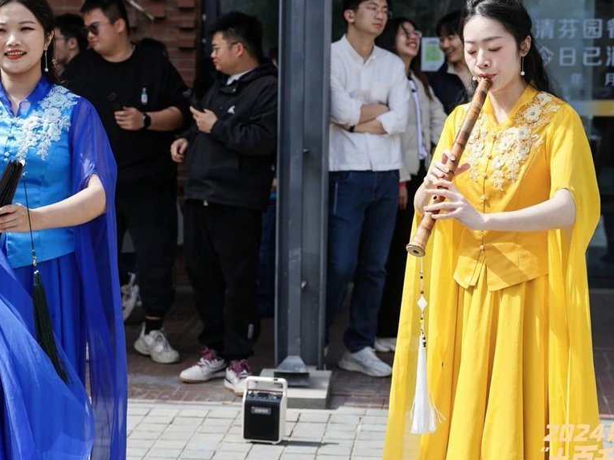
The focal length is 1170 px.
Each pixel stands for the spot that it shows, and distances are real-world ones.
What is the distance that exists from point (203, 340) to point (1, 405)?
281 centimetres

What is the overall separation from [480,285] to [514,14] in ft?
2.74

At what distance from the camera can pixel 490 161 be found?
360 centimetres

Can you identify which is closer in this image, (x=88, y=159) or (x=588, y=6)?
(x=88, y=159)

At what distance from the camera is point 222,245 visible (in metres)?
6.19

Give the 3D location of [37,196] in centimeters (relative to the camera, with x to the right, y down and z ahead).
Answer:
(-85, -11, 368)

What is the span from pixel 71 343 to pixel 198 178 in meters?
2.48

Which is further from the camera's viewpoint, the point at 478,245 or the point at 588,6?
the point at 588,6

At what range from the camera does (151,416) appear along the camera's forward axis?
18.7ft

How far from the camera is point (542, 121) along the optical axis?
11.7 feet

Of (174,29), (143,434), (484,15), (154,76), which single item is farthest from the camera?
(174,29)

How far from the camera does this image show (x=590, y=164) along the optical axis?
11.6ft

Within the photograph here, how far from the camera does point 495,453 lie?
3600 millimetres

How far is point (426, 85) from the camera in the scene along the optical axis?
6933 mm

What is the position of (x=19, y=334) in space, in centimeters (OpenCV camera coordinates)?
(-87, 32, 354)

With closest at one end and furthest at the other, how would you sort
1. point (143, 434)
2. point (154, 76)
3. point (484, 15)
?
1. point (484, 15)
2. point (143, 434)
3. point (154, 76)

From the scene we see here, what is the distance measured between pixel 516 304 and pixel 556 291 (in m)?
0.13

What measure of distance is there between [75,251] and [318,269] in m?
2.28

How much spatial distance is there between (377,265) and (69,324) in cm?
298

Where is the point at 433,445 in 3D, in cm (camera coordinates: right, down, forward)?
(40, 68, 375)

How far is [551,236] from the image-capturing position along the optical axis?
11.8 feet

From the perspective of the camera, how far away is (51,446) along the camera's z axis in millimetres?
3599
